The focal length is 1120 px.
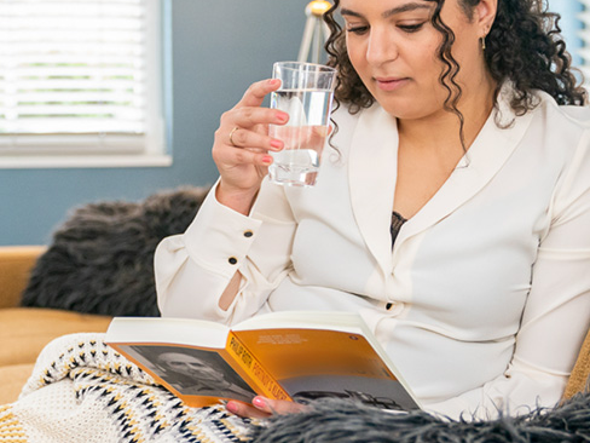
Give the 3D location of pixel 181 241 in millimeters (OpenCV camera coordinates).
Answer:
(-166, 29, 1632)

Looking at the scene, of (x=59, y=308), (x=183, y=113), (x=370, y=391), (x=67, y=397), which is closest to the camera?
(x=370, y=391)

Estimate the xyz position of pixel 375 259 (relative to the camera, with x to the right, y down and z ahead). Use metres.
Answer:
(0.11, 0.05, 1.57)

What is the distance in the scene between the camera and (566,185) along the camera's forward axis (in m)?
1.56

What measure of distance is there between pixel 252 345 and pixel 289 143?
1.05ft

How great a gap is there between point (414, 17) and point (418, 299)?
15.3 inches

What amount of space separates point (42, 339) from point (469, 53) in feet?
4.50

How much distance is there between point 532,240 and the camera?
1550 mm

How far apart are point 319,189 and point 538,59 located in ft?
1.27

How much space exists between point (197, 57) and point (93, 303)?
125cm

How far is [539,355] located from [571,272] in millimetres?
121

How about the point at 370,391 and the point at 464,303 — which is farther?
the point at 464,303

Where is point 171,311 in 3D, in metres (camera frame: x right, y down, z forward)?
(-0.18, 0.13, 1.64)

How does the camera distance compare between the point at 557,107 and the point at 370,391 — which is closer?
the point at 370,391

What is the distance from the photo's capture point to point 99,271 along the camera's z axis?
2.98 metres

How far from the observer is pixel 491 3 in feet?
5.38

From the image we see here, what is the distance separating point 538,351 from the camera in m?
1.55

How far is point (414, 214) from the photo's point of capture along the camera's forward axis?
1.62 metres

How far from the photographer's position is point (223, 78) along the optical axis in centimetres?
393

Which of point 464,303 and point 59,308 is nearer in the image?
point 464,303

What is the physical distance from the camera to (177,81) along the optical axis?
3898mm

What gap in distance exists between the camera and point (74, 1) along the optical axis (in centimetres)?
389

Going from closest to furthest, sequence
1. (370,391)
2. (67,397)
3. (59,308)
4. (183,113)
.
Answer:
1. (370,391)
2. (67,397)
3. (59,308)
4. (183,113)
